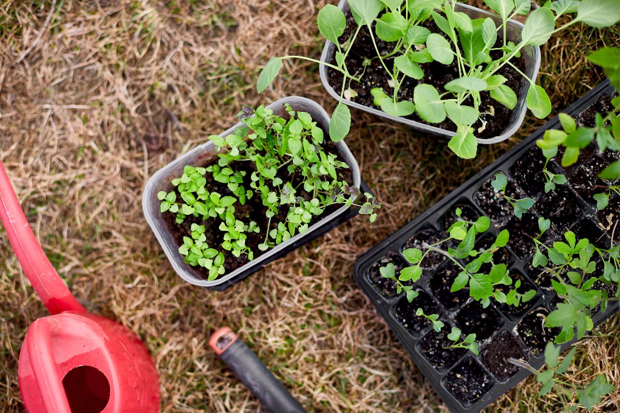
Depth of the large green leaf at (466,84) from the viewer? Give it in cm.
41.0
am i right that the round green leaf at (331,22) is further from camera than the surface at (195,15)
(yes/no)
No.
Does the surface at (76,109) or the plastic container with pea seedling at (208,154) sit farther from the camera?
surface at (76,109)
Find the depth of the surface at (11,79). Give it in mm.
623
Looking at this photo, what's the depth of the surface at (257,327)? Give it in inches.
24.0
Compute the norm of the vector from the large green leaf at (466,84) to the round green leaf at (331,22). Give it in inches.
5.1
